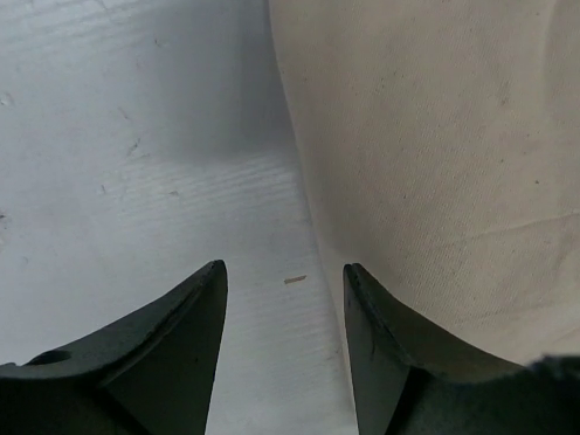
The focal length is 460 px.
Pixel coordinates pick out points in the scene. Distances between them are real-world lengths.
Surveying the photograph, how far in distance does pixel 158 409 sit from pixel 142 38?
0.119 metres

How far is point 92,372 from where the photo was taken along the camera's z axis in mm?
62

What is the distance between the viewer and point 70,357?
0.241 feet

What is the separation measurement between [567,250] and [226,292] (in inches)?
6.87

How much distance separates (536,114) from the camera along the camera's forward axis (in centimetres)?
18.4

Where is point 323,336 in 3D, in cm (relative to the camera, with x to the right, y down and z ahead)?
(1.7, 6.1, 23.5)

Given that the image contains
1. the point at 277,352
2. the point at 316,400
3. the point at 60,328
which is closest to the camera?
the point at 60,328

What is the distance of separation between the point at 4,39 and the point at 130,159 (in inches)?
2.11

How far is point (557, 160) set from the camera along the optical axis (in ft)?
0.649

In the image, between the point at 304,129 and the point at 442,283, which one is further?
the point at 442,283

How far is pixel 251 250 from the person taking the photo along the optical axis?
0.202m

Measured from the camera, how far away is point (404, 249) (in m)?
0.210

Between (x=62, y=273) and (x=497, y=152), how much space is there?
0.190 meters

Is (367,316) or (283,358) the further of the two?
(283,358)

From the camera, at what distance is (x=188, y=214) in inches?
7.41

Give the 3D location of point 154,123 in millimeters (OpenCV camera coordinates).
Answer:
(-49, -34, 167)

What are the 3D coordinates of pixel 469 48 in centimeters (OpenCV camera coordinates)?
(6.6, -6.2, 16.6)

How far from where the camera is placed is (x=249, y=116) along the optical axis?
0.170m

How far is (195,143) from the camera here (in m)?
0.173

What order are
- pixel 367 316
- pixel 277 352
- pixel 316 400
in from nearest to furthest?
1. pixel 367 316
2. pixel 277 352
3. pixel 316 400

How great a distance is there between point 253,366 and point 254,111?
0.448 ft

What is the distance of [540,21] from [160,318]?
165 millimetres
